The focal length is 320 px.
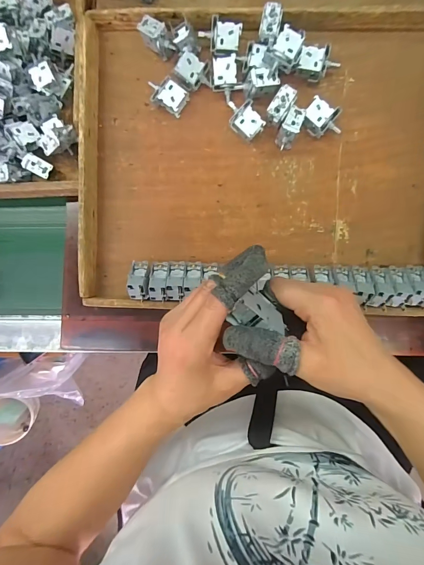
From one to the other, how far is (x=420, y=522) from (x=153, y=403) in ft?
0.690

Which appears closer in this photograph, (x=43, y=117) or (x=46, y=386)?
(x=43, y=117)

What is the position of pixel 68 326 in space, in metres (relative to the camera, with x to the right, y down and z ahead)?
(-0.220, 0.068, 0.495)

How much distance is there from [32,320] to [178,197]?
0.298 m

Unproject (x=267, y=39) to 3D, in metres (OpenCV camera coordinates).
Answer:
(0.072, -0.312, 0.414)

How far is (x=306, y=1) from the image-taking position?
18.01 inches

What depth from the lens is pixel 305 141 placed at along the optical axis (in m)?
0.452

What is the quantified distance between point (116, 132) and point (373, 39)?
1.220ft

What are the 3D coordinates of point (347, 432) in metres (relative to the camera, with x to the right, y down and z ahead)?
(0.151, 0.168, 0.361)

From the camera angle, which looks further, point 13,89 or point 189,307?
point 13,89

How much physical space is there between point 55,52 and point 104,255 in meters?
0.303

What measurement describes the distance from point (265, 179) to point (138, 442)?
1.193 ft

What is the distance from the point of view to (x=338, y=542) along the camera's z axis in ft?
0.648

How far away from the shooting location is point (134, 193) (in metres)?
0.465

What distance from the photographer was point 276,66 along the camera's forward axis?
0.411 m

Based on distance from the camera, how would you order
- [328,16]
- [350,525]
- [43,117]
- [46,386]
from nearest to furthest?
[350,525]
[328,16]
[43,117]
[46,386]

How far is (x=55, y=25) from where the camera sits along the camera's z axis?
447 mm

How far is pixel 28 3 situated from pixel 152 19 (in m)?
0.189

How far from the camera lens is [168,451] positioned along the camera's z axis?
365mm

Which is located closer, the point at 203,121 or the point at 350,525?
the point at 350,525

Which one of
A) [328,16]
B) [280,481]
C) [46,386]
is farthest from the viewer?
[46,386]

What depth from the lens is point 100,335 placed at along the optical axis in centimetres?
49.4

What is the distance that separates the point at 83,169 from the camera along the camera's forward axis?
43.7 cm
